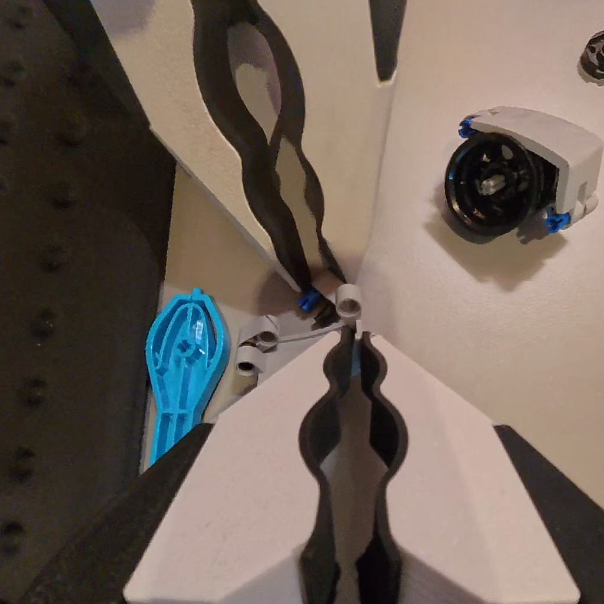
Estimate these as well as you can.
distance from camera to the surface at (196, 329)? Answer in centimetres. Answer in JSON. -> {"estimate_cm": 16.9}
distance from camera to the surface at (592, 237)? Answer in centimetres. Answer in JSON. -> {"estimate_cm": 16.2}
distance from camera to the surface at (309, 452)? Answer in centimetres. Answer in JSON. -> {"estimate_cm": 8.6}
distance from camera to the surface at (50, 209)? Answer in centimetres. Answer in JSON. -> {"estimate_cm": 17.3}
distance from camera to the surface at (22, 11)? Answer in centimetres. Answer in JSON. -> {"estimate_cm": 19.8}
distance from camera to the surface at (523, 541)? Answer in centimetres. Answer in JSON. -> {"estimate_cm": 6.3}
Give an estimate of the distance between the surface at (22, 11) and the surface at (59, 447). Answer in centimetres. Answer in JSON. -> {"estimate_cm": 15.3}
How far does the surface at (59, 447) lie from the point of view of this shot? Answer in centimetres. Answer in JSON. -> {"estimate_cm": 14.7}
